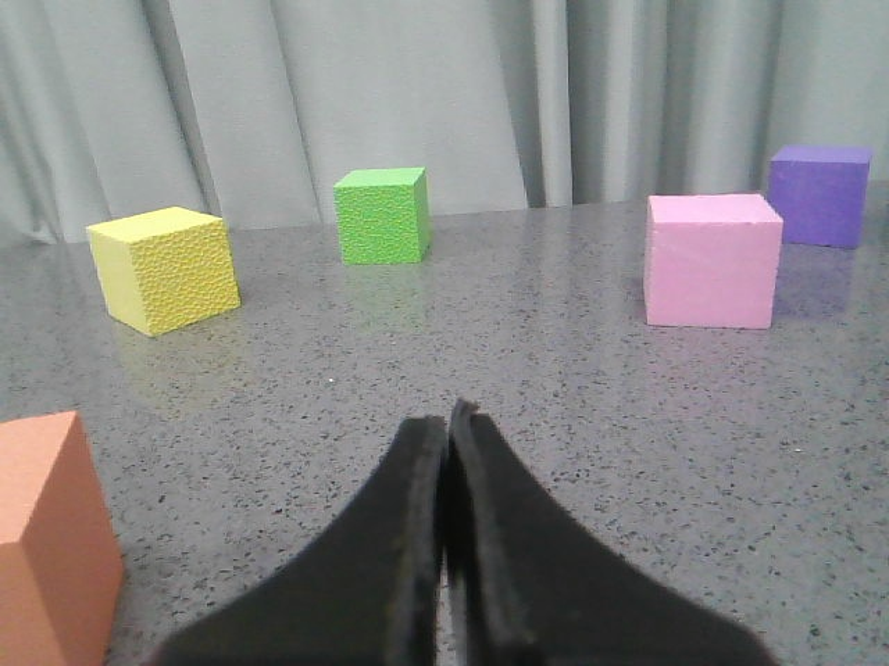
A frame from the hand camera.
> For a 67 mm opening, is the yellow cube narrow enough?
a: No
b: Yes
a
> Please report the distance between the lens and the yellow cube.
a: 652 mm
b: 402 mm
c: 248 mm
b
